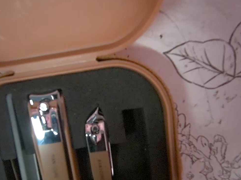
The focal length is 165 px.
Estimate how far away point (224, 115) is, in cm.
9.4
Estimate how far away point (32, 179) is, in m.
0.090
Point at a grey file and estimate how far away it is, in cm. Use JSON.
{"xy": [23, 165], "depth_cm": 8.7}
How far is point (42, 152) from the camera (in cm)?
8.4
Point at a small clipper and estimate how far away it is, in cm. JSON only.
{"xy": [98, 155], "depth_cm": 8.7}
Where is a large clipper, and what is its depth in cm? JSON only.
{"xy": [53, 165], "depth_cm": 8.5}
